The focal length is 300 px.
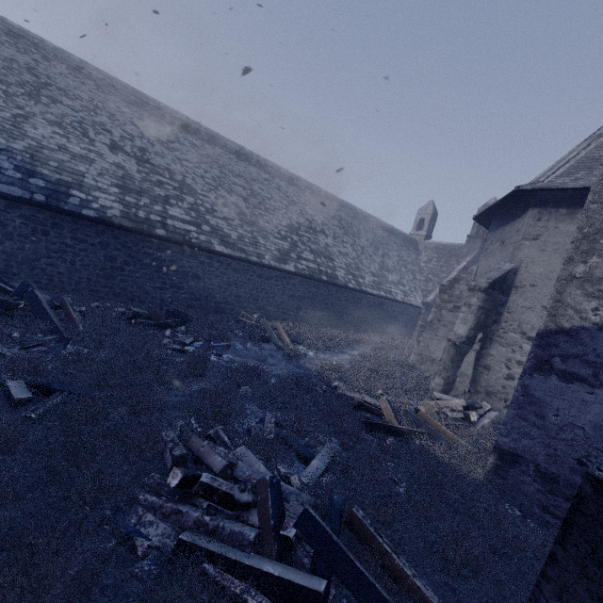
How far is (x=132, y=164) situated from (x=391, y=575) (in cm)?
1363

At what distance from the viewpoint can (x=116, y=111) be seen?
12672 millimetres

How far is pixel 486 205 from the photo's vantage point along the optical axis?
990 inches

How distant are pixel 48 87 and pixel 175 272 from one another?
8.15 meters

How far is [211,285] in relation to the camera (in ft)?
39.5

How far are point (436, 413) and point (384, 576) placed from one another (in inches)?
216

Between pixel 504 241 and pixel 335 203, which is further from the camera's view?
pixel 335 203

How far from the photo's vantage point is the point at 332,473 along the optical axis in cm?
445

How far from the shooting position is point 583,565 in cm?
229

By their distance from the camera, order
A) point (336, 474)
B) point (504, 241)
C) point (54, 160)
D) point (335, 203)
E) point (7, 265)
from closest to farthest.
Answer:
point (336, 474)
point (7, 265)
point (54, 160)
point (504, 241)
point (335, 203)

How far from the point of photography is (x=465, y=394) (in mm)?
9781

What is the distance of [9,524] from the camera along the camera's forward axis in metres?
2.56

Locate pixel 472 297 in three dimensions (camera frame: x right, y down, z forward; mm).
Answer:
(5477, -136, 9656)

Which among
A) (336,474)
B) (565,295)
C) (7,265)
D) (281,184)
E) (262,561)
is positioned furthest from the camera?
(281,184)

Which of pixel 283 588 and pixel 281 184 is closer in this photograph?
pixel 283 588

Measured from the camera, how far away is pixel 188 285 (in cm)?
1151

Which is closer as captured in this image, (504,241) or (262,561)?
(262,561)

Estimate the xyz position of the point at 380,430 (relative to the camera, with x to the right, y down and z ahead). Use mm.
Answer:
(1632, 2668, 6254)

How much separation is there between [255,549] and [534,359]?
5456 mm

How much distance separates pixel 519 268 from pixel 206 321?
10.5 meters

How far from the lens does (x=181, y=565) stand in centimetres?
257

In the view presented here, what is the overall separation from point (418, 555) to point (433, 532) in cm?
70

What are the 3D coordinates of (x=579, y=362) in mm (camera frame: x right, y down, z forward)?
(4585, 1001, 4965)
